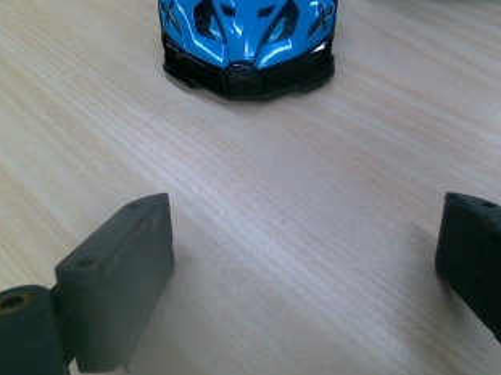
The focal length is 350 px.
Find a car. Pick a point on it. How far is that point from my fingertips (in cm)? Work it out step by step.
Where the fingertips would meet: at (302, 213), depth ≈ 11.2 cm
Car: at (247, 41), depth ≈ 12.3 cm
Forward = object depth - fingertip depth = 12.3 - 11.2 = 1.1 cm
Right of the fingertips ≈ -1.9 cm
Down from the fingertips ≈ -6.0 cm
Distance = sqrt(forward^2 + right^2 + down^2) = sqrt(1.1^2 + (-1.9)^2 + (-6.0)^2) = 6.4 cm
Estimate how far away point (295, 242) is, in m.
0.11
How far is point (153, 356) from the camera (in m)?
0.09
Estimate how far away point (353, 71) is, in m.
0.14
